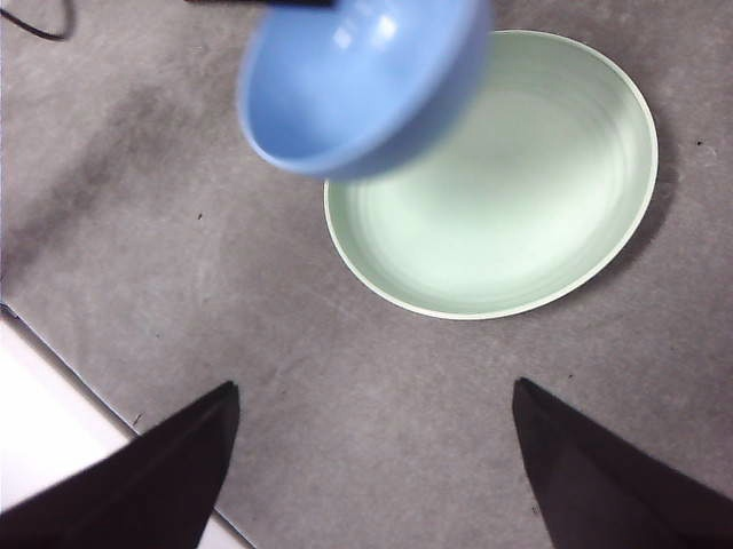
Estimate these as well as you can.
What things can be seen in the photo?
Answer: A blue bowl, a pale green bowl, a grey surface, a bit of black cable and dark gripper fingers are in view.
Depth reading at the bowl near (361, 86)? [metres]
Answer: around 0.309 m
How much distance separates the camera from the point at (209, 236)? [metres]
Answer: around 0.398 m
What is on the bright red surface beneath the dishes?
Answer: The surface is grey rather than bright red, and a pale green dish is resting on it.
Find the distance between the point near (504, 195) and the camera. [metres]
Answer: around 0.328 m
Could you tell me how far apart the bowl near (361, 86) and the point near (504, 195) really are? [metres]
Answer: around 0.111 m
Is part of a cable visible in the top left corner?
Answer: Yes, a piece of thin black cable is visible there.
